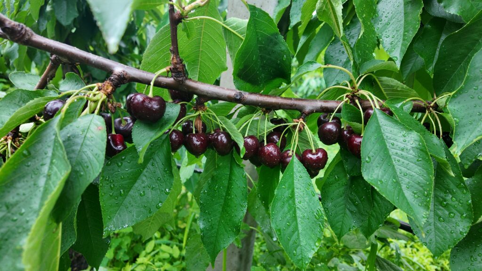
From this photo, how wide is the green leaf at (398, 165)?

2 in

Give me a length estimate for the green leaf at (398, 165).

4 in

